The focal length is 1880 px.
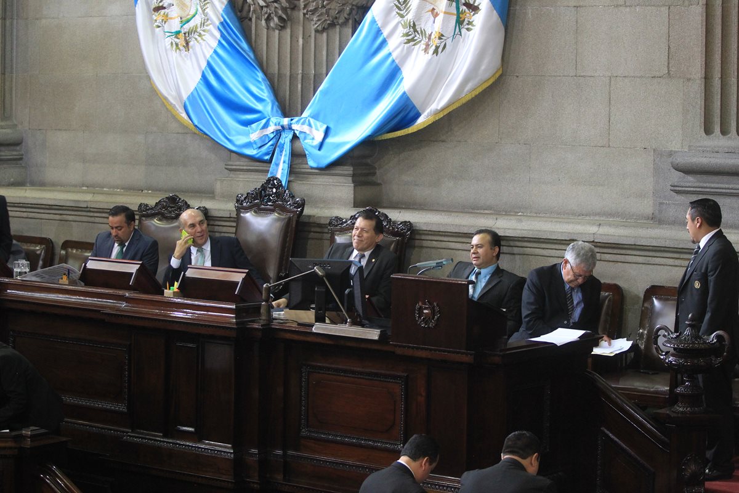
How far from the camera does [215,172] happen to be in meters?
14.5

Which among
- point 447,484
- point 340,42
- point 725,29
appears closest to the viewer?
point 447,484

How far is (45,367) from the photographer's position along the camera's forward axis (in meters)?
9.94

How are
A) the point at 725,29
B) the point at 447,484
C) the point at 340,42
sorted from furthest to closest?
the point at 340,42 > the point at 725,29 > the point at 447,484

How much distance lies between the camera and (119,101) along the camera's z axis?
15247 millimetres

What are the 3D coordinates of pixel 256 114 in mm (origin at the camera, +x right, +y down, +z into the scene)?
(-817, -955, 13580)

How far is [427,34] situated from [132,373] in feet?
13.7

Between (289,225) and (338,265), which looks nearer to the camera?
(338,265)

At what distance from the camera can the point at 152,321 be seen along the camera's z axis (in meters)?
9.10

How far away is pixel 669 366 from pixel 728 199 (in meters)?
3.38

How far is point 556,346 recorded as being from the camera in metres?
8.16

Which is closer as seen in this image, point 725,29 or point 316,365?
point 316,365

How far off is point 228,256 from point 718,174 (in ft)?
10.0

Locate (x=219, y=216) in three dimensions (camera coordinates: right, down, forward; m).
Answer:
(-1.08, -0.22, 13.57)

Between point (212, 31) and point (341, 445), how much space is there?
241 inches

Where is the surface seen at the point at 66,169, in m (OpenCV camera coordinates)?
(-2.56, -0.65, 15.83)

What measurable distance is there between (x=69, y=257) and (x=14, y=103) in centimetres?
240

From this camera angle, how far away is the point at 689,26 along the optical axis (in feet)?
37.2

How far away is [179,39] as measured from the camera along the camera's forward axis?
14281 millimetres

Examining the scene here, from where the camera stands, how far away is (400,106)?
12.7m

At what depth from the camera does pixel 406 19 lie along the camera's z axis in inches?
498

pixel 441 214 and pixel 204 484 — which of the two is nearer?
pixel 204 484

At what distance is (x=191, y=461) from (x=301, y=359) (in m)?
0.76
